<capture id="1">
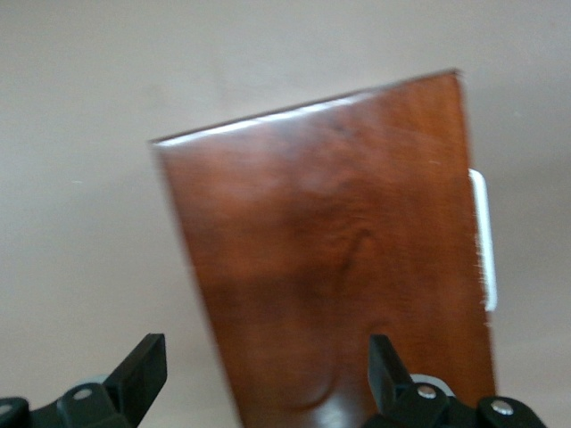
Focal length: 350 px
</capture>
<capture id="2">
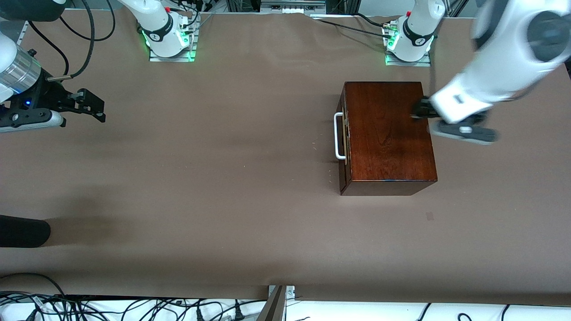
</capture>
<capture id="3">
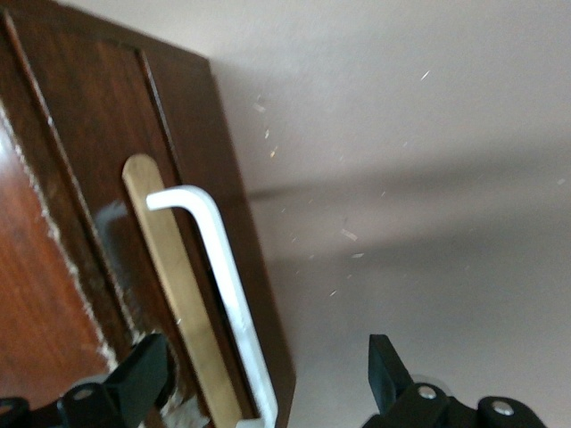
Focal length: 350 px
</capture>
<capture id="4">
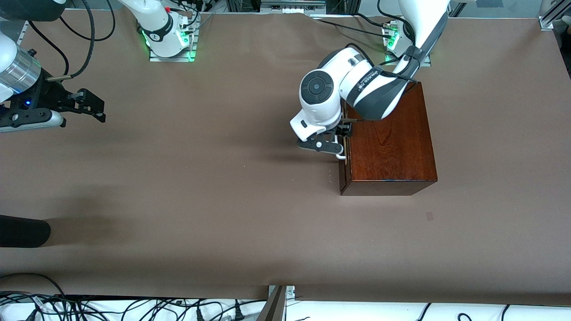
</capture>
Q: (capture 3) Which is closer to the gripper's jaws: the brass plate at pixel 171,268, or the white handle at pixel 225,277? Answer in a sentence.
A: My pick is the white handle.
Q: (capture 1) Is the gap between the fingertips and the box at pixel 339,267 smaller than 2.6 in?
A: Nope
